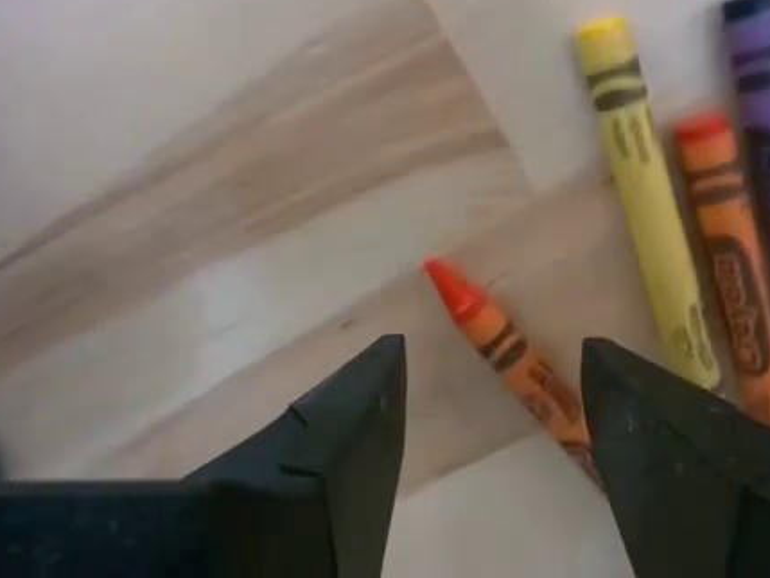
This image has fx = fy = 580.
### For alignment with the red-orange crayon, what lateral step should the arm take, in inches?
left by 0.1

